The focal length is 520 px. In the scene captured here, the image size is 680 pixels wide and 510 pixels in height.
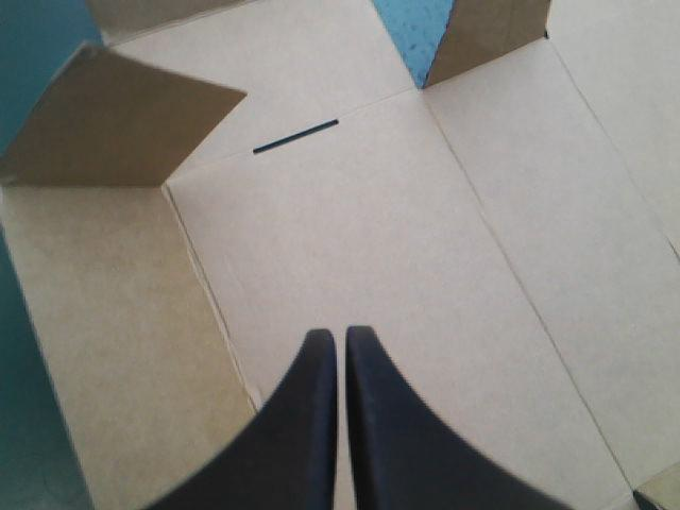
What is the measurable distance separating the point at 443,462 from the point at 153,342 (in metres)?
0.23

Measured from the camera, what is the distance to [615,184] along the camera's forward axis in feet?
1.17

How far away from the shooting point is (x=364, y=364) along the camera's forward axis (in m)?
0.10

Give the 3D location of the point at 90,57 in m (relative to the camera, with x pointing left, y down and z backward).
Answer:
(0.097, -0.068, -0.210)

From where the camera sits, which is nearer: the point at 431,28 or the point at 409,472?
the point at 409,472

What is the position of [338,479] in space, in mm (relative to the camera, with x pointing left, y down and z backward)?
(-2, 139, -293)

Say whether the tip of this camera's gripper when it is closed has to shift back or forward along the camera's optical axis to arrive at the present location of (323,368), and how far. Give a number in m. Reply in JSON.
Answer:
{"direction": "back", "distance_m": 0.024}

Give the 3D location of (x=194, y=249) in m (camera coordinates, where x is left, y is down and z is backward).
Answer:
(0.085, 0.012, -0.319)

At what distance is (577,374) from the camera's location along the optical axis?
12.65 inches

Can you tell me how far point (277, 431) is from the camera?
0.08 m

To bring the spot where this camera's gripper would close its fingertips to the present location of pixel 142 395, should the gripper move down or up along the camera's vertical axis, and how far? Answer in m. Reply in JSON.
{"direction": "down", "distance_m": 0.045}

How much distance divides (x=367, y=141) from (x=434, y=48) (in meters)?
0.08

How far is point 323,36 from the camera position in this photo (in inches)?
14.39

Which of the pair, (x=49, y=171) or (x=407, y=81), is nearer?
(x=49, y=171)

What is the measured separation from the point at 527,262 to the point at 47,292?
0.27m

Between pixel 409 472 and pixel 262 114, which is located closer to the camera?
pixel 409 472

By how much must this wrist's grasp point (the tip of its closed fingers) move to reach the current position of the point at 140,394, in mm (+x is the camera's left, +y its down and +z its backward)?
(91, 45, -123)

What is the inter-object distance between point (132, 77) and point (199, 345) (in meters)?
0.14

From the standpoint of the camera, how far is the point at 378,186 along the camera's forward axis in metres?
0.34

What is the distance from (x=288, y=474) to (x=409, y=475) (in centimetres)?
1.5

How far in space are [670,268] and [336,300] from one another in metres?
0.22

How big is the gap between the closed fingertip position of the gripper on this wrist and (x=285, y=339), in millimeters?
196

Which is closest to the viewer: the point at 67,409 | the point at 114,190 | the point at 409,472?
the point at 409,472

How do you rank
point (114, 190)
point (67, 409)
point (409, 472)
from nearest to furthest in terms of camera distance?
point (409, 472) < point (67, 409) < point (114, 190)

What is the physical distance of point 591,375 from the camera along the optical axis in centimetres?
32.2

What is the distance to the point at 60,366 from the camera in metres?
0.22

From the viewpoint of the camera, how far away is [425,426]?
7.7 cm
